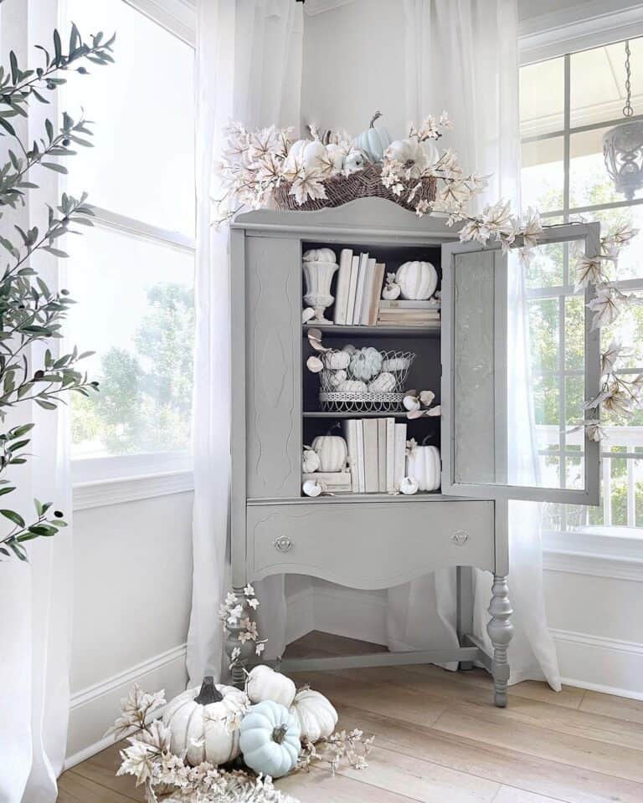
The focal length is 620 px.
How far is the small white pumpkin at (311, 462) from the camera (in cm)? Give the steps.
Opposite edges: (310, 447), (310, 474)
Physical size ≈ 8.8 cm
Size in the image = 474 - 447 = 27 px
Distance from the camera = focal length · physical size / size in the image = 620 · 8.8 / 27 = 202.1 cm
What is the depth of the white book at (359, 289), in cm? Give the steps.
Opposite edges: (364, 253), (356, 324)
Physical size ≈ 24.2 cm
Size in the image = √((364 - 356)² + (324 - 253)²) = 71 px
Distance from the camera = focal length · physical size / size in the image = 620 · 24.2 / 71 = 211.3 cm
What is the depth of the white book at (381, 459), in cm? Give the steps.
Opposite edges: (382, 419), (381, 492)
Physical size ≈ 24.5 cm
Size in the image = √((382 - 381)² + (492 - 419)²) = 73 px
Distance from the camera = focal length · physical size / size in the image = 620 · 24.5 / 73 = 208.1 cm
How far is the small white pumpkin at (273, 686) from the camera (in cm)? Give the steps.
Opposite edges: (244, 688), (296, 688)
Physical size ≈ 15.1 cm
Size in the image = 296 - 244 = 52 px
Distance from the camera = focal length · physical size / size in the image = 620 · 15.1 / 52 = 180.0 cm
